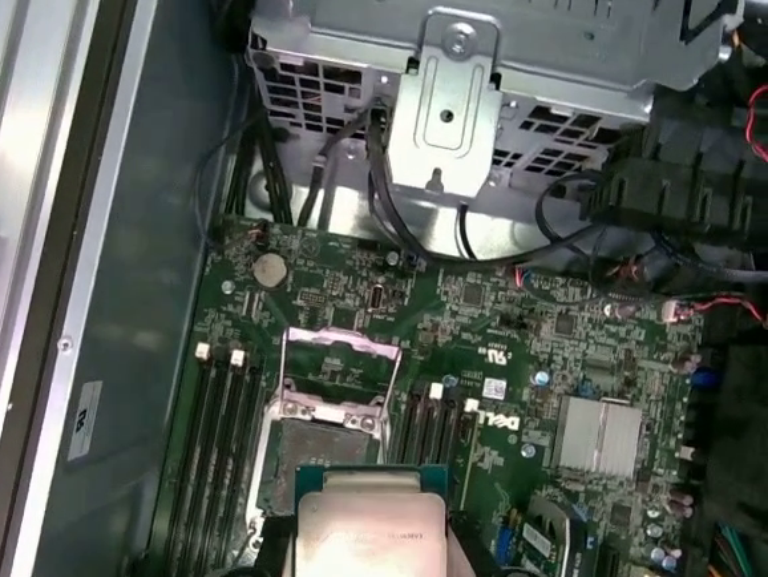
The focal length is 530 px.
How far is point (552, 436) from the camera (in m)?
0.31
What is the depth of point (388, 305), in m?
0.32
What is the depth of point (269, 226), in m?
0.32
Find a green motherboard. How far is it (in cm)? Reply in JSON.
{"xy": [548, 404], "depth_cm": 31.5}
